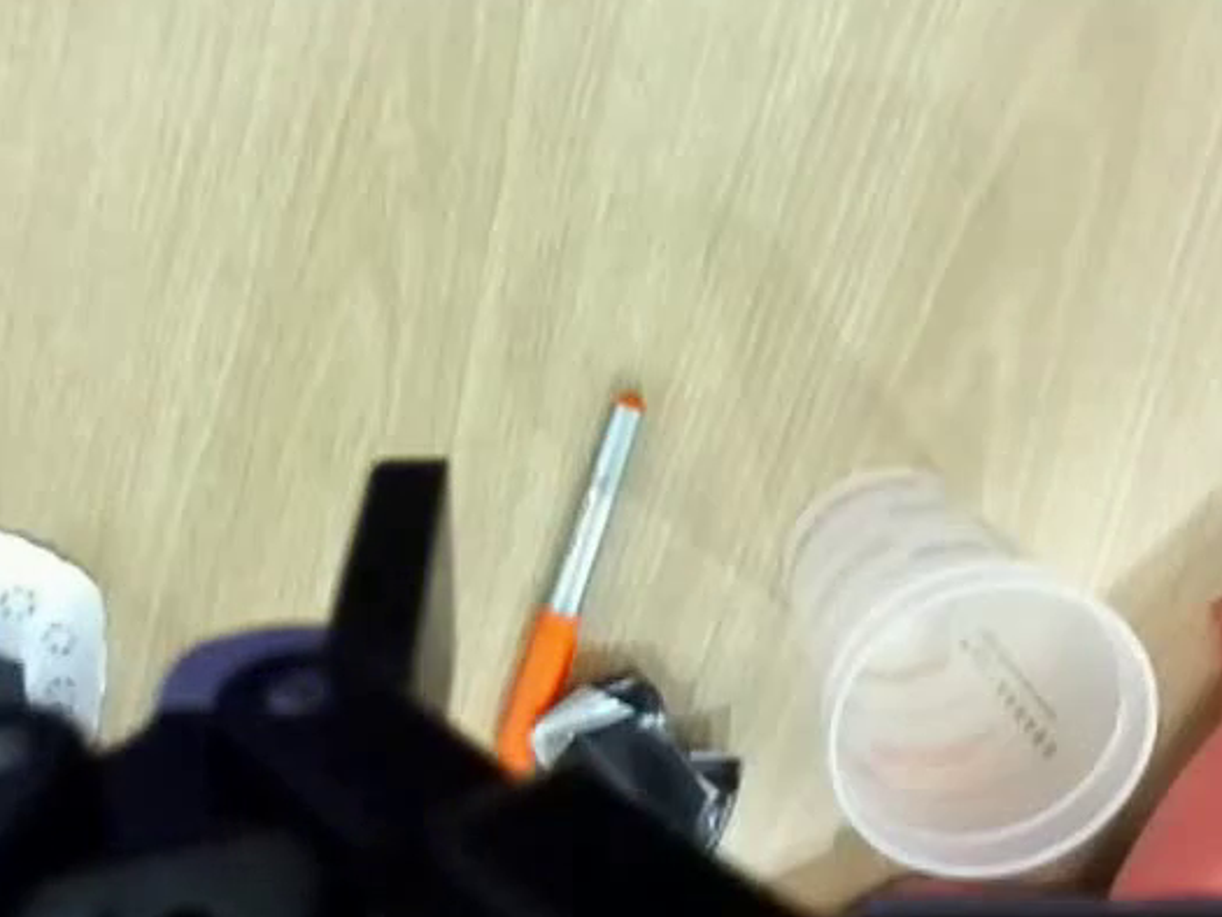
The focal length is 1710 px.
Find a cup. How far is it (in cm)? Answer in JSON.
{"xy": [992, 699], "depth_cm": 52.5}
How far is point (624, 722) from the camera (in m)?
0.56
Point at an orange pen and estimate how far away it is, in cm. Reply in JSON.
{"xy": [557, 629], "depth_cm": 55.2}
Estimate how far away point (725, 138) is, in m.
0.52
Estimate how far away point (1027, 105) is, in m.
0.53
